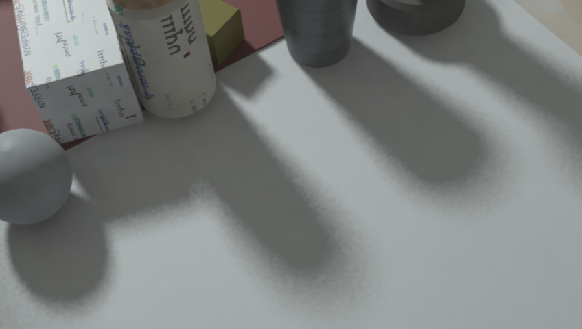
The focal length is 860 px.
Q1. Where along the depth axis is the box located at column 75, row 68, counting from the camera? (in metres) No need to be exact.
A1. 0.60 m

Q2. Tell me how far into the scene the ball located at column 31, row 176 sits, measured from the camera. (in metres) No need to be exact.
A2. 0.57 m

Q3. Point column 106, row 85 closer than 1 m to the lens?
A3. Yes

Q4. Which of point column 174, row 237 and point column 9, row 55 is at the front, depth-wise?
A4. Point column 174, row 237

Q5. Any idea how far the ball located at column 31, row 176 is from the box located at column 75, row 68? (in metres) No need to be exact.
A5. 0.08 m

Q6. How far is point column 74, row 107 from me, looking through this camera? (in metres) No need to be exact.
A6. 0.62 m

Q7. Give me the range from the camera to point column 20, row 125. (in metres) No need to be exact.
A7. 0.66 m

